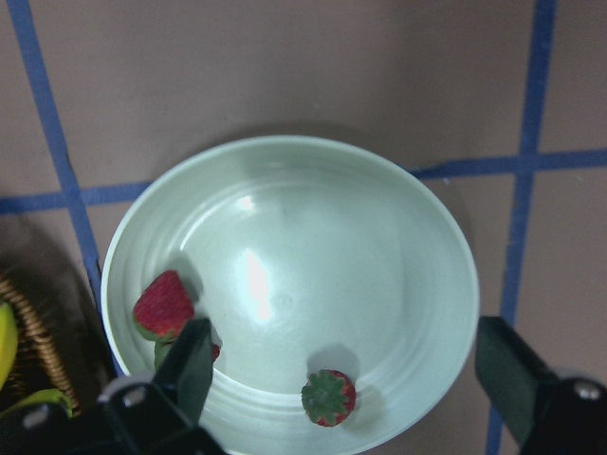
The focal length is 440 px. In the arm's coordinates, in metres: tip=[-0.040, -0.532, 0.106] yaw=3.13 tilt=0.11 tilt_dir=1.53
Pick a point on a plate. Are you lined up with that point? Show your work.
Plate: pixel (312, 247)
Going straight down, the gripper lands at: (336, 250)
Offset right in the picture ≈ -0.013 m
Offset up in the picture ≈ 0.002 m
Picture right, in the arm's axes = (cos(yaw), sin(yaw)) = (cos(3.13), sin(3.13)) = (-1.000, 0.012)
Picture up, in the arm's axes = (-sin(yaw), cos(yaw)) = (-0.012, -1.000)
Move = offset right × picture right + offset up × picture up = -0.013 × (-1.000, 0.012) + 0.002 × (-0.012, -1.000) = (0.013, -0.002) m
New position = tip + move = (-0.040, -0.532) + (0.013, -0.002) = (-0.027, -0.534) m
Length of the move = √(0.013² + (-0.002)²) = 0.013 m
Lined up (within 0.02 m)? 0.013 < 0.02, so yes
